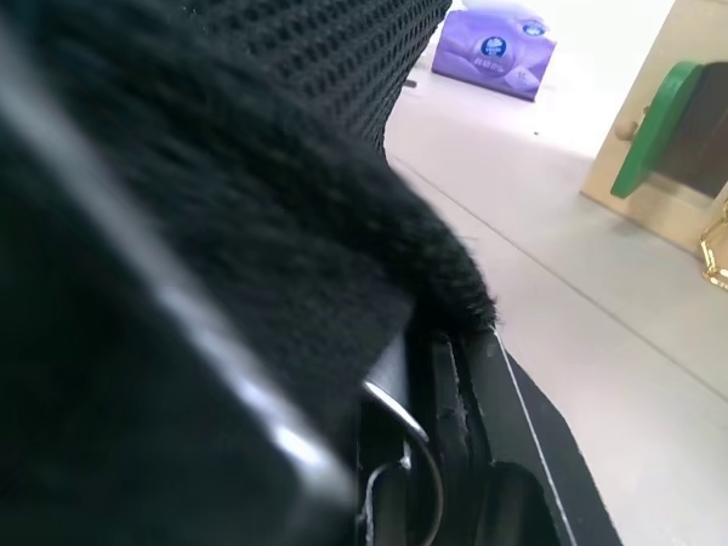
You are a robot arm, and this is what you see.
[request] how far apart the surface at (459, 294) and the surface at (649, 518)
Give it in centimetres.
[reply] 11.7 cm
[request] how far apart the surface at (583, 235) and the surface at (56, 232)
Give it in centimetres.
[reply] 27.1 cm
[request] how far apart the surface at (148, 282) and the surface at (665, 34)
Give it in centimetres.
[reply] 31.3 cm
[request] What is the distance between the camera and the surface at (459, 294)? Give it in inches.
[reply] 2.6 in
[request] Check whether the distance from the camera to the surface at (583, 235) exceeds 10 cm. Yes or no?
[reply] Yes
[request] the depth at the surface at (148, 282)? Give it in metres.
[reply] 0.050 m
